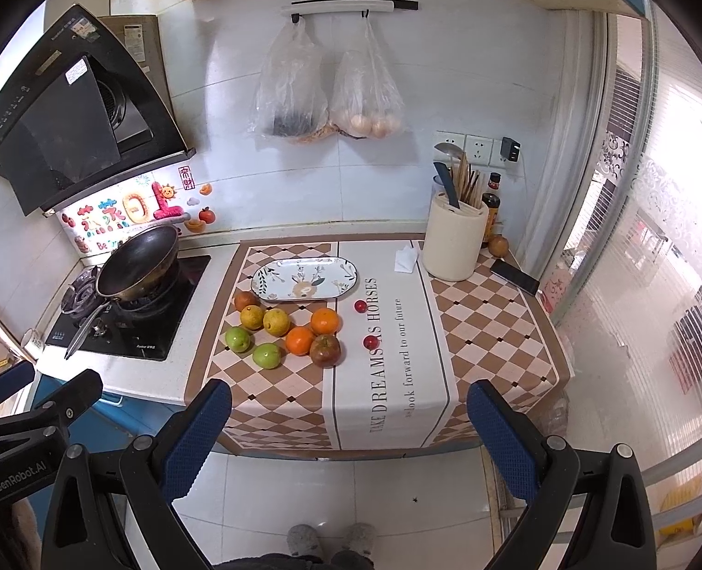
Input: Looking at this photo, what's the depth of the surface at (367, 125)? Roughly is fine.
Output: around 0.57 meters
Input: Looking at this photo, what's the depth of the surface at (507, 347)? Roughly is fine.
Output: around 0.58 meters
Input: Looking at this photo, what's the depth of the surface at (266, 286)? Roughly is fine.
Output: around 0.73 meters
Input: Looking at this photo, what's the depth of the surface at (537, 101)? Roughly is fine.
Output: around 0.56 meters
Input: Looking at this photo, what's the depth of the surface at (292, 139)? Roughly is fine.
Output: around 0.62 meters
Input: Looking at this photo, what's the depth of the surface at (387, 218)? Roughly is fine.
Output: around 0.88 meters
